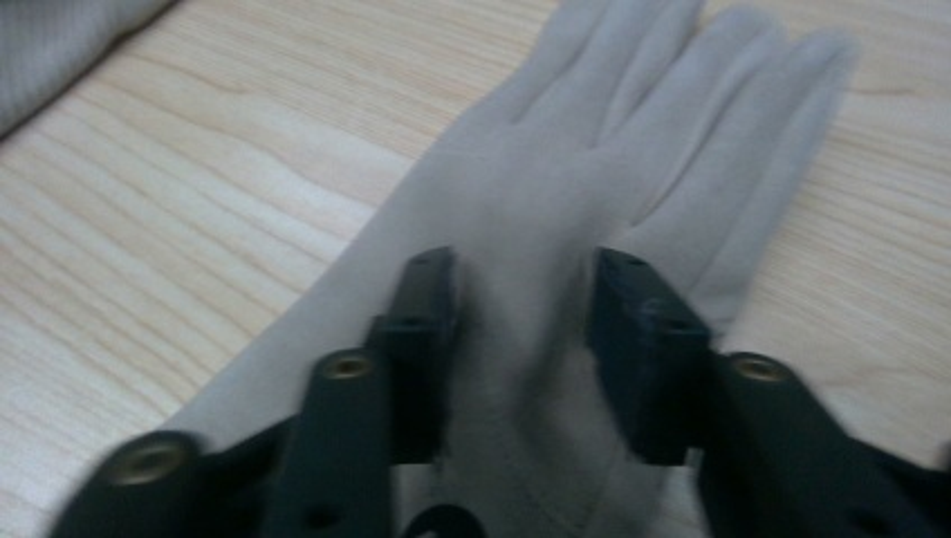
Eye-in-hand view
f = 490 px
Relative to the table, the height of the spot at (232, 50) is 0.0 cm.
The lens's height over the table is 10.9 cm.
